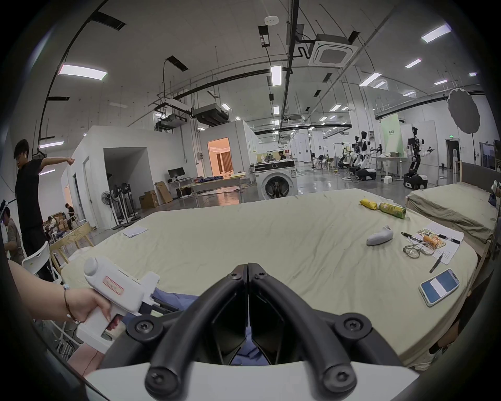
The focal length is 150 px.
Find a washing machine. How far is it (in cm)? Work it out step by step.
Position in the image: (275, 177)
Edges: (256, 182), (296, 176)
Span in pixels = sqrt((296 - 256)^2 + (182 - 176)^2) = 40 px
Physical span: about 58.2 cm
Distance from the camera = focal length * physical span / span in pixels = 150 * 58.2 / 40 = 218.2 cm
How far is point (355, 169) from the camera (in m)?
4.106
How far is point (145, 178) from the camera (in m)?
4.837
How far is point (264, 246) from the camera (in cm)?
53.9
